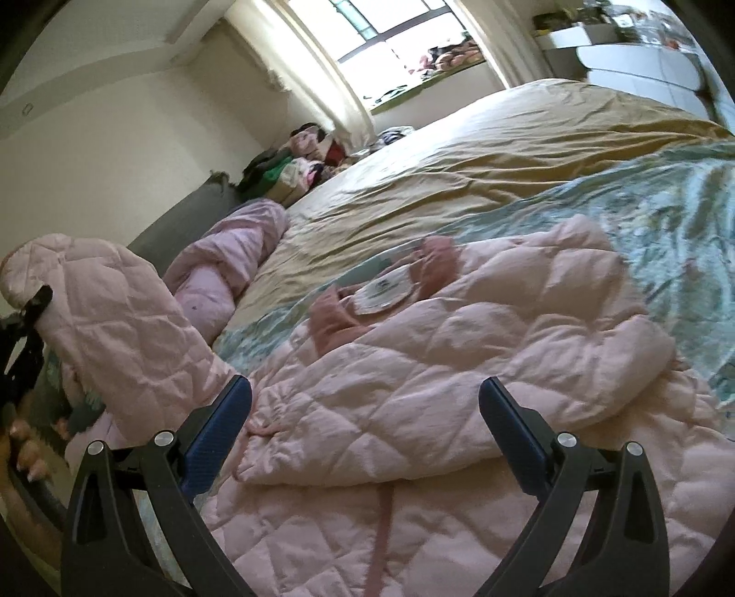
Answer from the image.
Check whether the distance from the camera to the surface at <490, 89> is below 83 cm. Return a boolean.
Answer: False
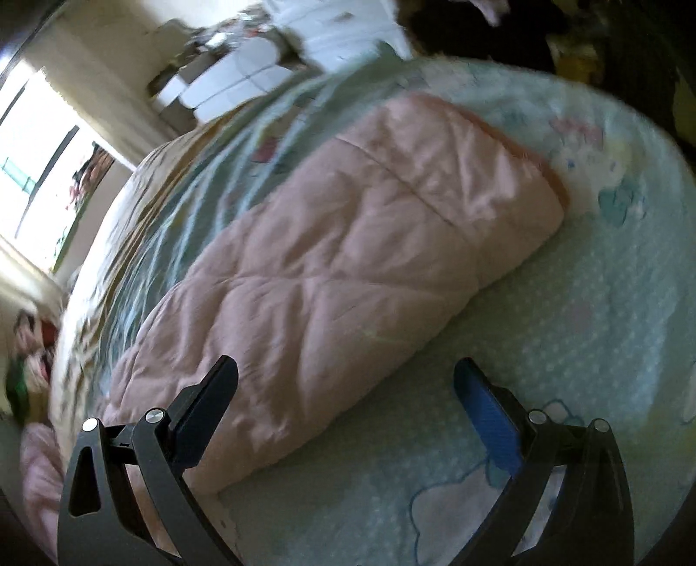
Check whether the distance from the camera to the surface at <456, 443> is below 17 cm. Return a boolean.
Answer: True
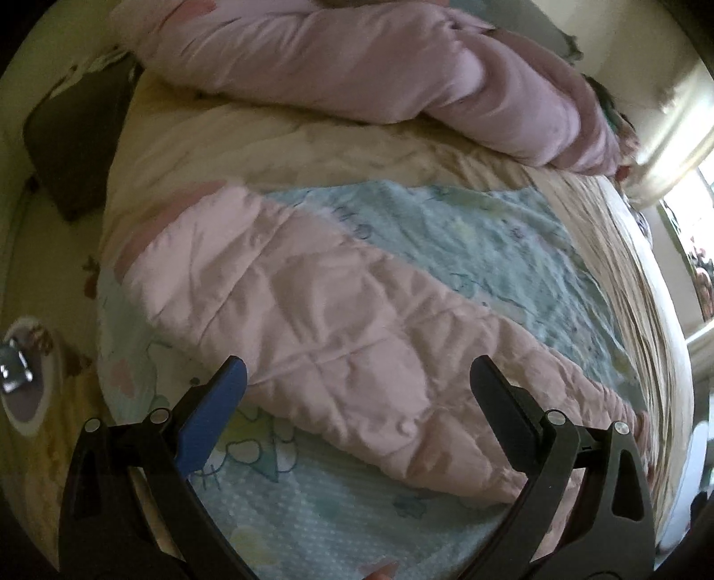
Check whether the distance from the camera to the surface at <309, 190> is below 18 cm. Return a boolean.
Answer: False
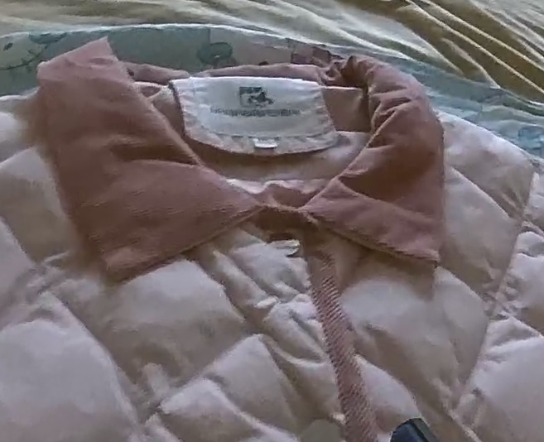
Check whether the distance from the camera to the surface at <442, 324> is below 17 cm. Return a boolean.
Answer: False
